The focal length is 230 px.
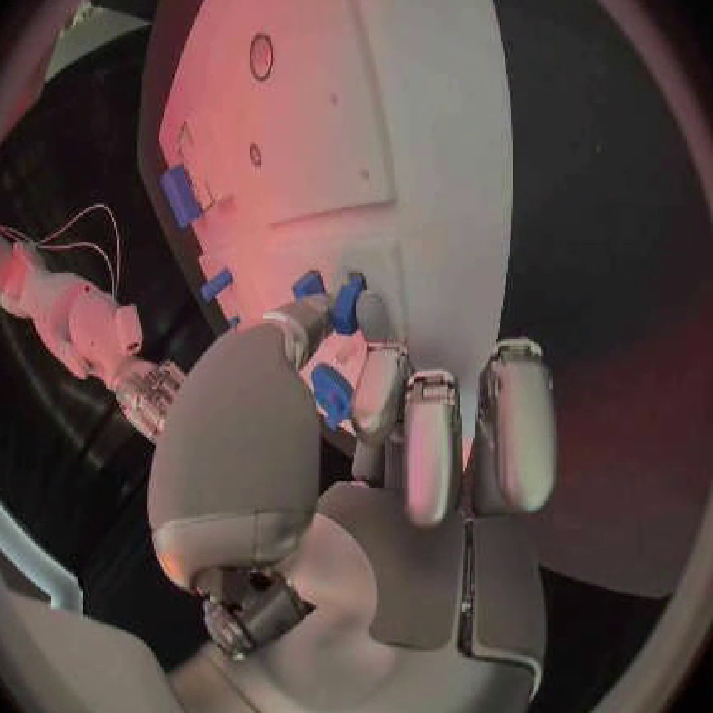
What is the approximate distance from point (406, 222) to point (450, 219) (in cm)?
2.1

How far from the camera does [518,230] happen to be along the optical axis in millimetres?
70

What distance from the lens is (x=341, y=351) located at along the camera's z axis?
169 mm

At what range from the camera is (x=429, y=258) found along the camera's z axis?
10.0 cm

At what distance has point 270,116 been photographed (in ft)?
0.298

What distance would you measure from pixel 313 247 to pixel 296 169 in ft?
0.132

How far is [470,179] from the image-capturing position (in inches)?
2.75

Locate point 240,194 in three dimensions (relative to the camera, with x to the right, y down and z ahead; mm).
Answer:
(-96, -109, 151)

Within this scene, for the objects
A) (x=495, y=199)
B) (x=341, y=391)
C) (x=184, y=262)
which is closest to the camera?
(x=495, y=199)

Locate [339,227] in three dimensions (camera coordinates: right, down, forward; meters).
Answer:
(-0.009, -0.059, 0.119)

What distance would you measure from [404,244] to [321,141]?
0.057 metres

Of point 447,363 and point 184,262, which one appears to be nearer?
point 447,363

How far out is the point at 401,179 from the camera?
85 mm

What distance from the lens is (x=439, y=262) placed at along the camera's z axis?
98 mm

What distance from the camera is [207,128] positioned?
0.382ft

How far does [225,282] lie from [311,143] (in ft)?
0.591

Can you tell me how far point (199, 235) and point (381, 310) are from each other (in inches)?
11.89

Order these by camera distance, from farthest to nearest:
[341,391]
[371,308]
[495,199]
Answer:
1. [341,391]
2. [371,308]
3. [495,199]

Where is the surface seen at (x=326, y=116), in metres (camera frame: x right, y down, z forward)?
(-0.012, -0.088, 0.078)

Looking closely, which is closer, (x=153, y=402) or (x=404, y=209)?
(x=404, y=209)

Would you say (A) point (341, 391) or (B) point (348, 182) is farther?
(A) point (341, 391)

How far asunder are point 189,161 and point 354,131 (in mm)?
179

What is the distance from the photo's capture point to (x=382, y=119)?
72 millimetres
